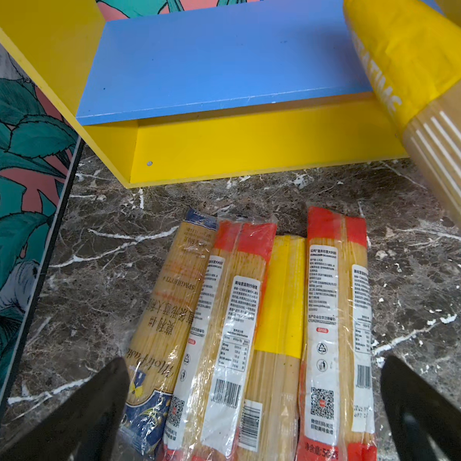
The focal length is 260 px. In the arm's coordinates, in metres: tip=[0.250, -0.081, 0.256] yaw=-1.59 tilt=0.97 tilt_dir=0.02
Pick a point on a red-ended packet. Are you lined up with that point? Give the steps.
Red-ended packet: pixel (335, 397)
Going straight down, the gripper lands at: (264, 374)
Offset right in the picture ≈ 0.071 m
Offset up in the picture ≈ -0.020 m
Picture right, in the arm's axes = (cos(yaw), sin(yaw)) = (cos(-1.59), sin(-1.59)) = (-0.019, -1.000)
Picture up, in the arm's axes = (-sin(yaw), cos(yaw)) = (1.000, -0.019)
Move = offset right × picture right + offset up × picture up = 0.071 × (-0.019, -1.000) + (-0.020) × (1.000, -0.019) = (-0.021, -0.071) m
Target = tip + move = (0.250, -0.081) + (-0.021, -0.071) = (0.229, -0.152) m
Length of the move = √((-0.021)² + (-0.071)²) = 0.074 m
Lined up (within 0.02 m)? 0.074 ≥ 0.02, so no
